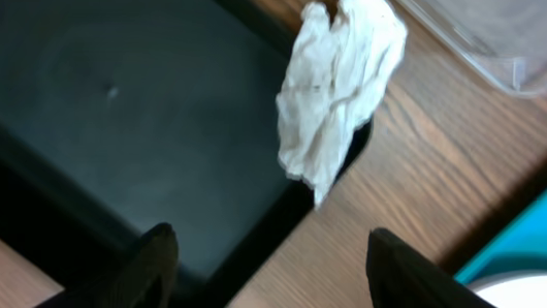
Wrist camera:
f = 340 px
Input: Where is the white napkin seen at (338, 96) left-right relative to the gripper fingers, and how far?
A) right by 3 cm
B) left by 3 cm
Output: A
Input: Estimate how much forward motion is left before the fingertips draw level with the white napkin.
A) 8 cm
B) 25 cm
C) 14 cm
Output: A
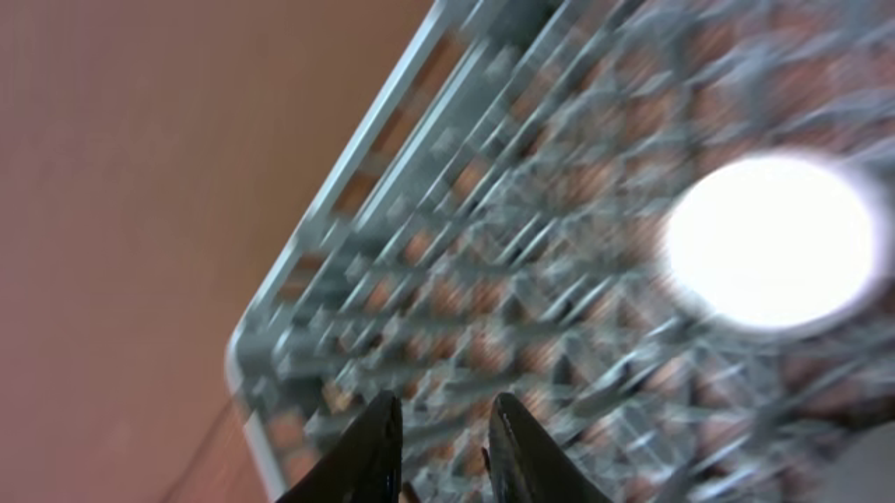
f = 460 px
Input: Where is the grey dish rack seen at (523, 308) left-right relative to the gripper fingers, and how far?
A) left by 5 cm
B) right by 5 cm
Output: B
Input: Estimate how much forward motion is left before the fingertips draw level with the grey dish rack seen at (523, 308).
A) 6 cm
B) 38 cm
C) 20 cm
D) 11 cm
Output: C
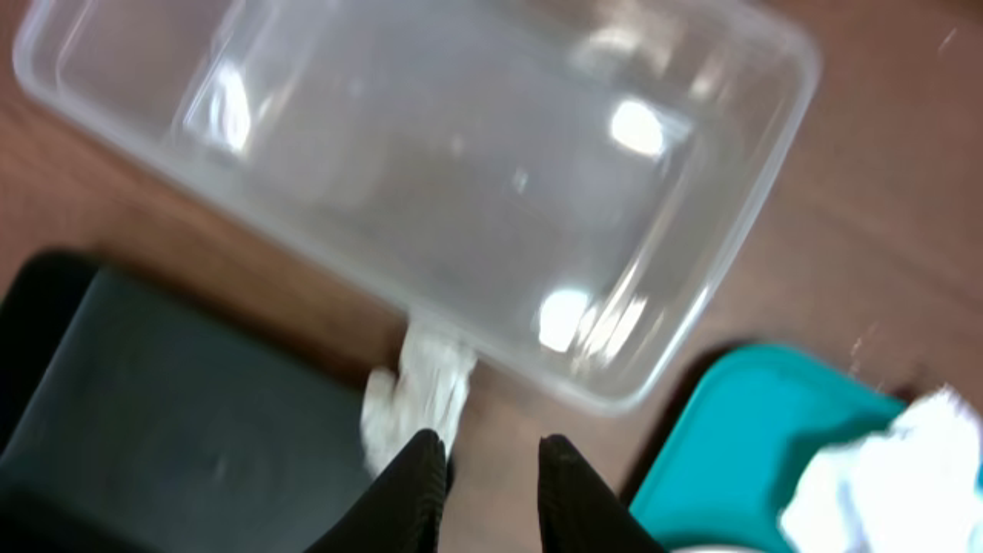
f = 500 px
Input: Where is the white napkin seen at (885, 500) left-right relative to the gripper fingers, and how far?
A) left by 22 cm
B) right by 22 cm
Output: B
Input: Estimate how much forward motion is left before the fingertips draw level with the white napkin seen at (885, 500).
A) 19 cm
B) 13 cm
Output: B
